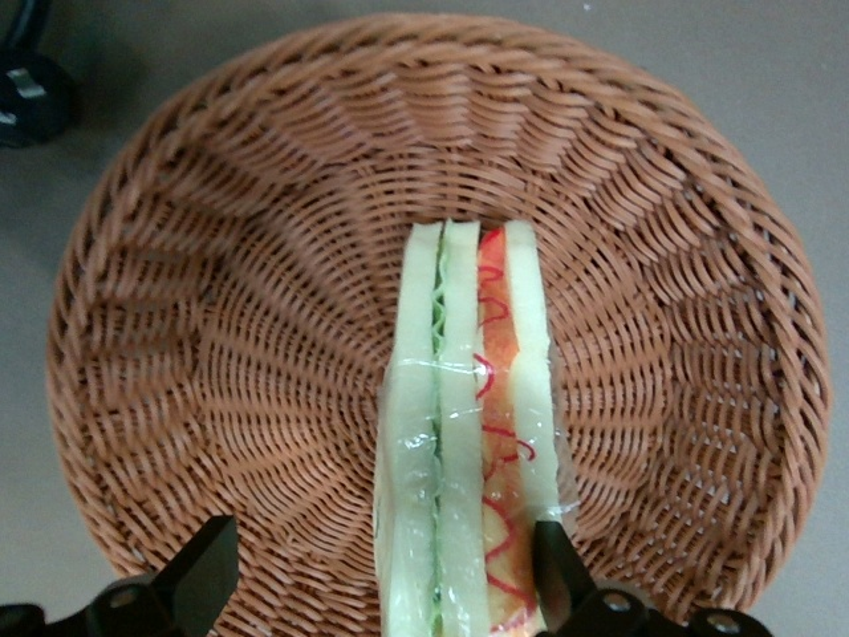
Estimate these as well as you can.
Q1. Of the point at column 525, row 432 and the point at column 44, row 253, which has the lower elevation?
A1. The point at column 44, row 253.

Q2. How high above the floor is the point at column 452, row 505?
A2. About 0.109 meters.

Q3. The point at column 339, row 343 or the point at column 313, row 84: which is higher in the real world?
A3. The point at column 313, row 84.

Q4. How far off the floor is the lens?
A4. About 0.232 meters.

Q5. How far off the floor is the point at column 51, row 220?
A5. About 0.000 meters.

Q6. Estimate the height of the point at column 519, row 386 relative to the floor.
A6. About 0.088 meters.

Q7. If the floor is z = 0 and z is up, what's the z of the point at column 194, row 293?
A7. About 0.017 meters.

